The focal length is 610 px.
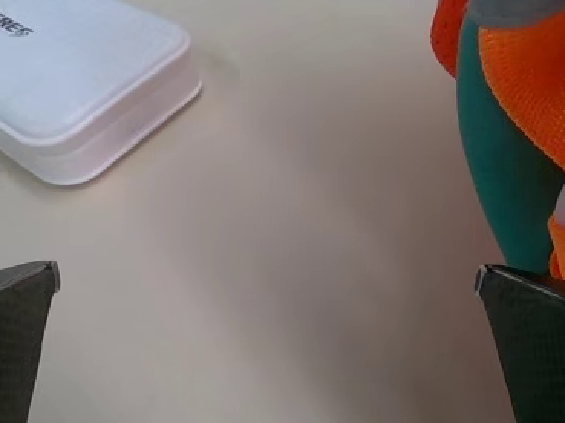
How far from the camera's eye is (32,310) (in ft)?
0.285

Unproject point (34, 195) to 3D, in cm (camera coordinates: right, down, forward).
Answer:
(-9.4, -0.6, 22.2)

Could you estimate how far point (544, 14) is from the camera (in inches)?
4.27

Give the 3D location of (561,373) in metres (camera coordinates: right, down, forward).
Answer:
(0.035, 0.020, 0.077)

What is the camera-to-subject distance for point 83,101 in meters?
0.211

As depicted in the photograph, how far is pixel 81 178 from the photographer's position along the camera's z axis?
0.721ft

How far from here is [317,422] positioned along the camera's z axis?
0.155 meters

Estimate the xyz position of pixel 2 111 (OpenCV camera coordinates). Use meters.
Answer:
(-0.100, -0.036, 0.210)

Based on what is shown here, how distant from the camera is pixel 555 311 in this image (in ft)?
0.261

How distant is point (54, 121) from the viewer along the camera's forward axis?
205 mm

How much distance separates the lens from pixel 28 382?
0.279 feet

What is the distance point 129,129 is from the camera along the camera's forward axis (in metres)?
0.225

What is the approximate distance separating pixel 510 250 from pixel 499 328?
3.1cm

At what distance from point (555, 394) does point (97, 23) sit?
218 millimetres
